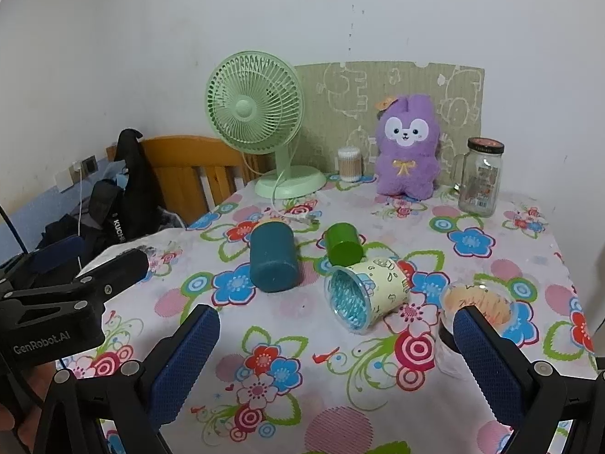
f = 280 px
### To increase the gap between the purple plush and the green desk fan by moving only the purple plush, do I sweep it left or right in the image?
a) right
b) left
a

### Turn the photo upside down with a half-turn. Is the green desk fan then to the right or left of the pale yellow paper cup at (382, 283)?
a) left
b) right
b

### Does the pale yellow paper cup at (382, 283) need a bigger clear spot on the shelf than the purple plush before the robot sets it down?
a) yes
b) no
b

### Centered and lined up on top of the pale yellow paper cup at (382, 283), would the purple plush extend past both ends of it?
a) no
b) yes
b

